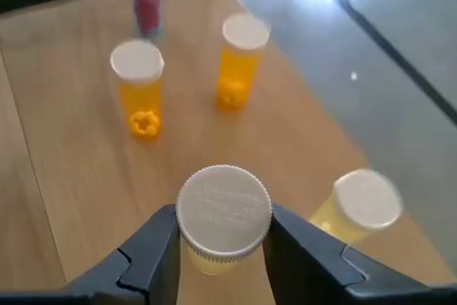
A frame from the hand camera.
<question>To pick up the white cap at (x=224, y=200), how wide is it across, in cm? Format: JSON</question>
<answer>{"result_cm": 2.6}</answer>
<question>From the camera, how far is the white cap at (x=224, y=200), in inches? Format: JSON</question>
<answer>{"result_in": 3.7}</answer>
